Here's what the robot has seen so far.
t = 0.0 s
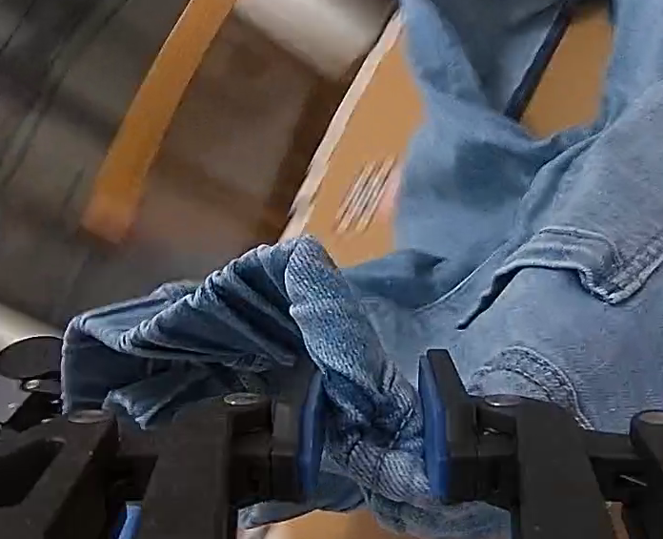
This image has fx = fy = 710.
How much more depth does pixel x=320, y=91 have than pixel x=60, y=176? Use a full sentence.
With pixel x=60, y=176 set to zero depth, pixel x=320, y=91 sits at 0.47m.
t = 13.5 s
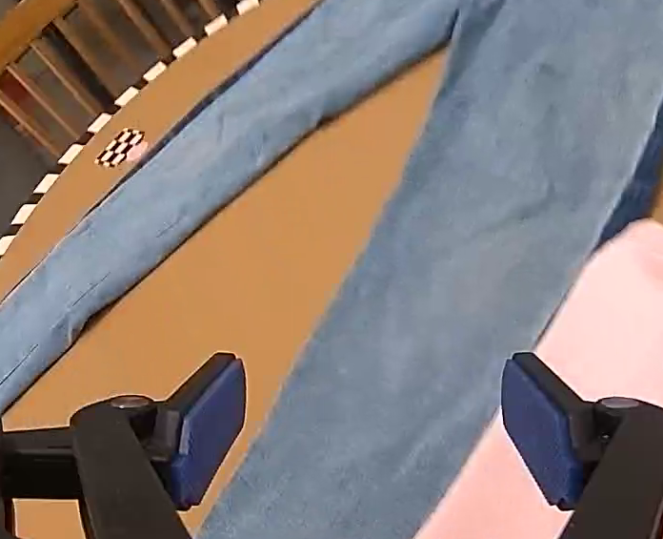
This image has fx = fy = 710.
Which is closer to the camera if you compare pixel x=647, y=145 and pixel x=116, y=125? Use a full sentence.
Between pixel x=647, y=145 and pixel x=116, y=125, the one closer to the camera is pixel x=647, y=145.
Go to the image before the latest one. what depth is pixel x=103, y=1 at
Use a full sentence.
The distance from the camera to pixel x=103, y=1 comes out to 2.07m.
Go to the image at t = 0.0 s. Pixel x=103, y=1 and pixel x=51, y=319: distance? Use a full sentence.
The real-world distance between pixel x=103, y=1 and pixel x=51, y=319 is approximately 1.01m.
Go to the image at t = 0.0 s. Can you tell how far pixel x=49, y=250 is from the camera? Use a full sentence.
The camera sees pixel x=49, y=250 at a depth of 1.91m.
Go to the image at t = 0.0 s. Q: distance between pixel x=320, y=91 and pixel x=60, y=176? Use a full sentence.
Between pixel x=320, y=91 and pixel x=60, y=176, the distance is 0.96m.
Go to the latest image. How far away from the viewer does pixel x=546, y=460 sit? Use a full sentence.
As far as I can tell, pixel x=546, y=460 is 0.10m from the camera.
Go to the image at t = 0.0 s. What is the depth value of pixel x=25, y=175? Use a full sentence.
From where the picture was taken, pixel x=25, y=175 is about 1.89m away.
